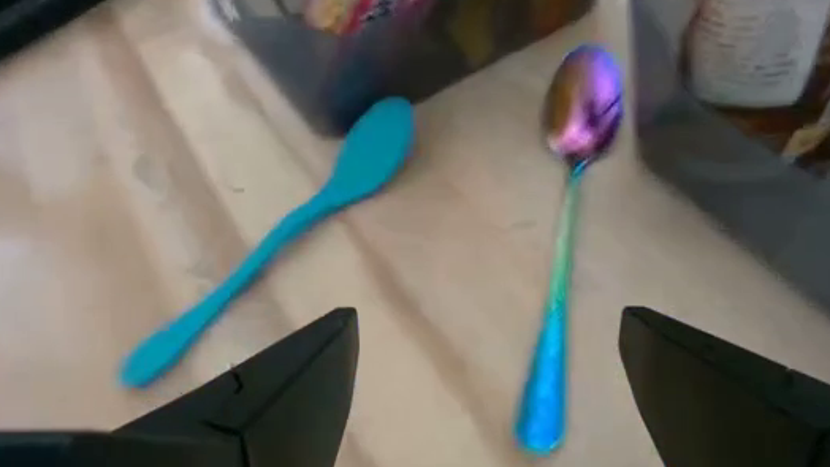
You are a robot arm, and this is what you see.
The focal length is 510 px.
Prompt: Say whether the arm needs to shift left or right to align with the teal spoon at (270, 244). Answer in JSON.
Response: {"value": "left"}

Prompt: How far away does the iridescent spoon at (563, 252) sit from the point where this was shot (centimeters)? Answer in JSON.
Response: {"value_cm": 21.5}

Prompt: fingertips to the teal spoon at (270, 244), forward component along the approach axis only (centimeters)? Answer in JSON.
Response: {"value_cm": 13.5}

